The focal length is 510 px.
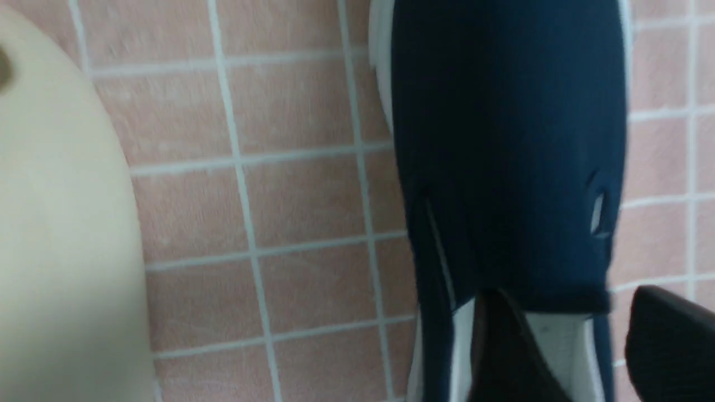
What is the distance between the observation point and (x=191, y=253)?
0.21 m

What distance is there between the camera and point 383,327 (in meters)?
0.22

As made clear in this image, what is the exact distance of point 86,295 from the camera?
165mm

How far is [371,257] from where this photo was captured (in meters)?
0.22

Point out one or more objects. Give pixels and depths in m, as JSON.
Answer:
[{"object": "cream slide", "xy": [55, 223], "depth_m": 0.158}]

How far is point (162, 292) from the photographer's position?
210 mm

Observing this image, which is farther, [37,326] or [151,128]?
[151,128]

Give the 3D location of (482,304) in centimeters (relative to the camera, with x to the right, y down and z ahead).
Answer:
(2.3, 1.9, 10.4)

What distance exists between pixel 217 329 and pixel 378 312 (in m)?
0.07

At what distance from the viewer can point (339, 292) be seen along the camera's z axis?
0.22 meters

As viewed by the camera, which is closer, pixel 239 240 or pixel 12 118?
pixel 12 118

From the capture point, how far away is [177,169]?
20.2cm

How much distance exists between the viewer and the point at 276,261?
0.697ft

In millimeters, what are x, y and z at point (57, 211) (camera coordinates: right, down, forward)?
(-97, 0, 160)

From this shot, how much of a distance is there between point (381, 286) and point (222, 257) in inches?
2.70

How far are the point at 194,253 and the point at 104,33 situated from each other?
3.55 inches

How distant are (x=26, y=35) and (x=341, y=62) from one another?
11.1cm
